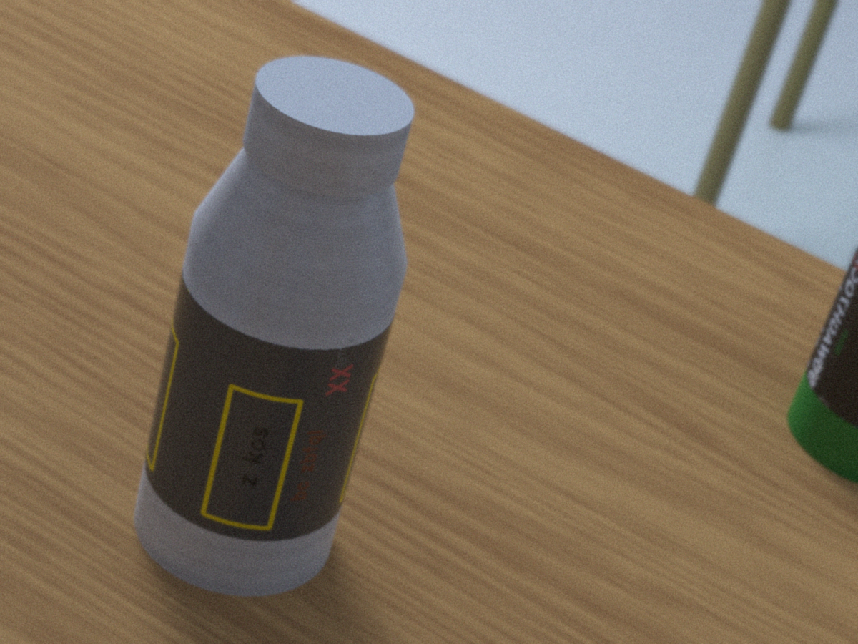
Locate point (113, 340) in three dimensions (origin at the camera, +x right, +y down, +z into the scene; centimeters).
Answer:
(-7.6, 0.5, 44.9)

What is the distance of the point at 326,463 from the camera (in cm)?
37.3

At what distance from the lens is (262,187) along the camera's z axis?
34.5cm

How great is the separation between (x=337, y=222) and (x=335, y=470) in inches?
2.28

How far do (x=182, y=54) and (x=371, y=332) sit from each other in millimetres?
251

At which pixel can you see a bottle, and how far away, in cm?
[278,333], 35.0 cm

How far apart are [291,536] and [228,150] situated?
189 millimetres

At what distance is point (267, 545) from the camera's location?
1.243ft

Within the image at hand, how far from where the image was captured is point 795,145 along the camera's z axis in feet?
7.366

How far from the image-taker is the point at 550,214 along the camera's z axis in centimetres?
55.6

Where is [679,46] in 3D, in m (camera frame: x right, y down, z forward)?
(0.323, -0.355, 2.417)

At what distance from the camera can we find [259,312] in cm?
34.8

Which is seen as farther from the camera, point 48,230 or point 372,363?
point 48,230

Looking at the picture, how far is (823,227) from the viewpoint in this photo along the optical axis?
2.077 metres

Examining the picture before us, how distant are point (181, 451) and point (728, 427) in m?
0.168

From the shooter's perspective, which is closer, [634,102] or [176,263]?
[176,263]

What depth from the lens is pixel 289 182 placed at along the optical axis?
0.341 meters

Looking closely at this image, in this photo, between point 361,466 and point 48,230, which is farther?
point 48,230
